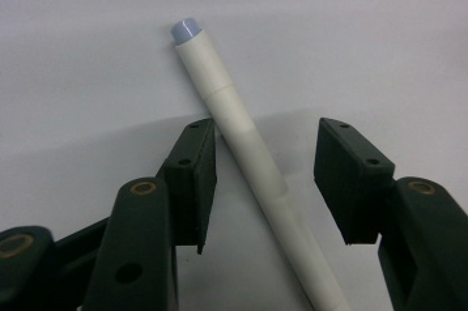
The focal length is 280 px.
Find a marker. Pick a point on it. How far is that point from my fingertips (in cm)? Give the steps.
Where the fingertips would meet: pixel (259, 142), depth ~ 10.8 cm
Marker: pixel (199, 58), depth ~ 10.6 cm
Ahead = object depth - fingertip depth = 10.6 - 10.8 = -0.2 cm
Right of the fingertips ~ -2.3 cm
Down from the fingertips ~ -3.1 cm
Straight-line distance = sqrt(ahead**2 + right**2 + down**2) = sqrt((-0.2)**2 + (-2.3)**2 + (-3.1)**2) = 3.9 cm
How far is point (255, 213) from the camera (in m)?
0.12
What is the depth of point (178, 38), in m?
0.11
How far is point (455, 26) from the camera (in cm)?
14.4
